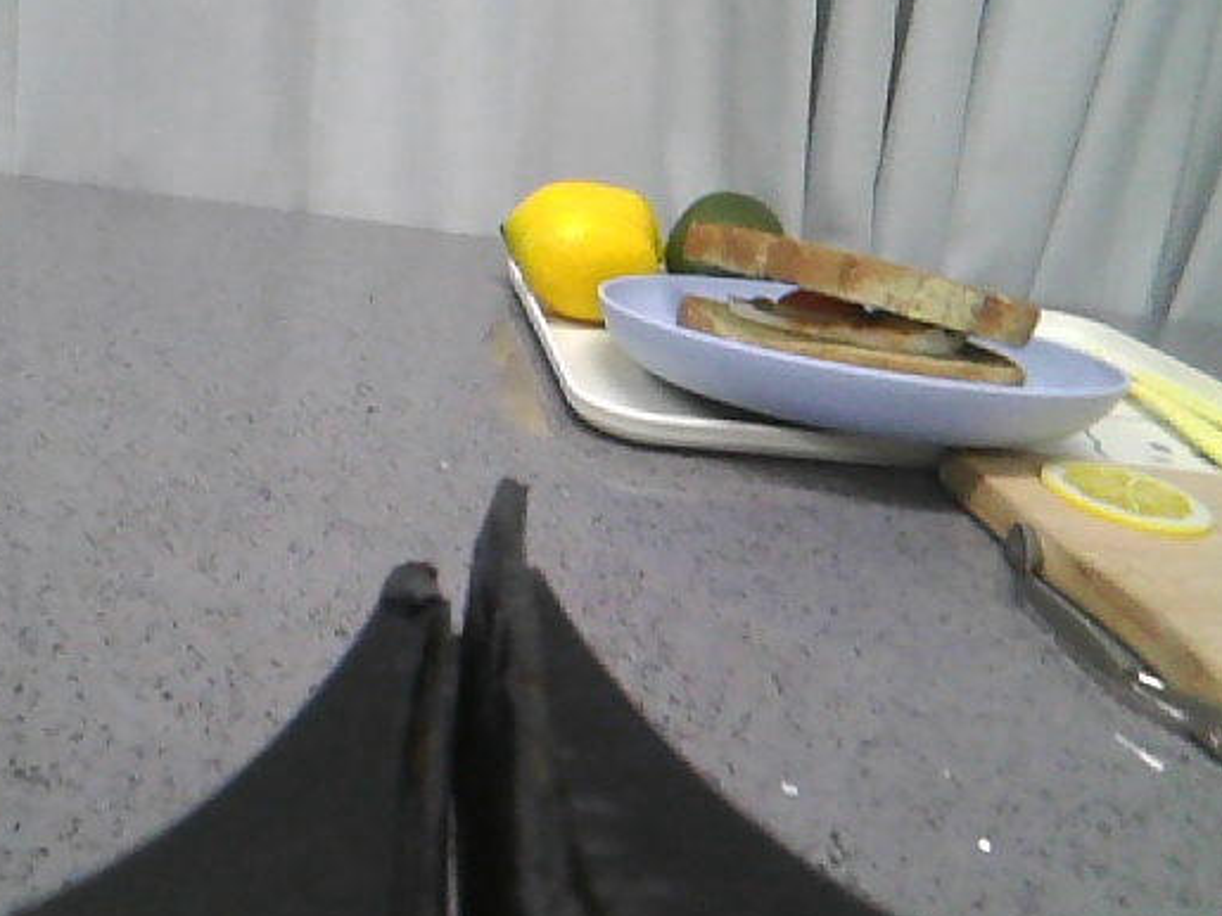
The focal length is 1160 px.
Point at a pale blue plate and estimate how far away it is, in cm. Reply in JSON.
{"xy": [985, 406], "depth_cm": 42.0}
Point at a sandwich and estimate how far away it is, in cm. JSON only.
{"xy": [869, 312], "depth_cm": 50.8}
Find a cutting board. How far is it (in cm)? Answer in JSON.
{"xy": [1159, 589], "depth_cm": 36.1}
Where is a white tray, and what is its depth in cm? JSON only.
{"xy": [627, 402], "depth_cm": 50.3}
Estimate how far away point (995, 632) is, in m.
0.356
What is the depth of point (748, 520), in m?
0.410
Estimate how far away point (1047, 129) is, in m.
0.803
